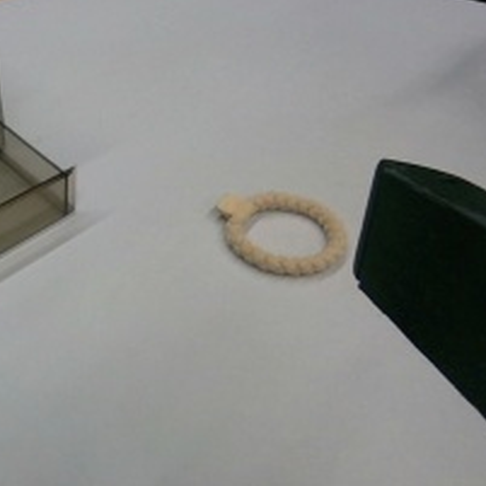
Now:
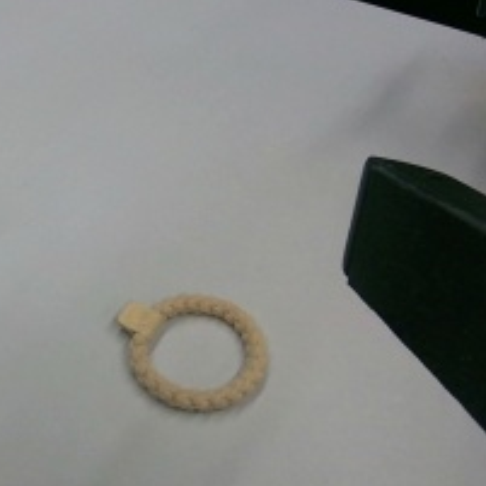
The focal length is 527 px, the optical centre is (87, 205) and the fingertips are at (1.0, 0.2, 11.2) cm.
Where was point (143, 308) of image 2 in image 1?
[239, 199]
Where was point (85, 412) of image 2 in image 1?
[190, 268]
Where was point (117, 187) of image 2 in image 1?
[212, 119]
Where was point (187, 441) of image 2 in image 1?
[277, 296]
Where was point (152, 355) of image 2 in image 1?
[246, 234]
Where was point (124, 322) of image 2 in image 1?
[222, 208]
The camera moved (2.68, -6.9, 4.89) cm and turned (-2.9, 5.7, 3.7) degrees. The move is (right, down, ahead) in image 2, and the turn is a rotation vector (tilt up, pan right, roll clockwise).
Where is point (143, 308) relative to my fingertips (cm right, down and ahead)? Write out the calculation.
Same point in image 1: (239, 199)
Lens distortion: small
With the camera's turn undone = (239, 199) rotated by (2.9, -5.7, -3.7) degrees = (182, 165)
Parallax in y = 165 - 308 = -143 px
Pixels from centre = 165 - 205 = -40 px
Depth = (focal length · move down - pixels from centre · move ahead) / parallax = (527 · (-6.9) - (-40) · 4.89) / (-143) = (-3636.3 - (-195.6)) / (-143) = -3440.7 / (-143) = 24.1 cm
Right of the camera = (x - centre x) · depth / focal length = (143 - 87) · 24.1 / 527 = 2.6 cm
Down from the camera = (y - centre y) · depth / focal length = (308 - 205) · 24.1 / 527 = 4.7 cm
From the fingertips = (right, down, depth) - fingertips = (2.6, 4.7, 24.1) - (1.0, 0.2, 11.2) = (1.6, 4.5, 12.9) cm
Would closing now pinch that exact spot? no
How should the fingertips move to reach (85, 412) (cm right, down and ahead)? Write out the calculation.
Same point in image 1: (190, 268)
Lens distortion: small
With the camera's turn undone = (190, 268) rotated by (2.9, -5.7, -3.7) degrees = (139, 235)
Parallax in y = 235 - 412 = -177 px
Pixels from centre = 235 - 205 = 30 px
Depth = (focal length · move down - pixels from centre · move ahead) / parallax = (527 · (-6.9) - 30 · 4.89) / (-177) = (-3636.3 - 146.7) / (-177) = -3783 / (-177) = 21.4 cm
Right of the camera = (x - centre x) · depth / focal length = (85 - 87) · 21.4 / 527 = -0.1 cm
Down from the camera = (y - centre y) · depth / focal length = (412 - 205) · 21.4 / 527 = 8.4 cm
From the fingertips = (right, down, depth) - fingertips = (-0.1, 8.4, 21.4) - (1.0, 0.2, 11.2) = (-1.1, 8.2, 10.2) cm
Would closing now pinch that exact spot? no
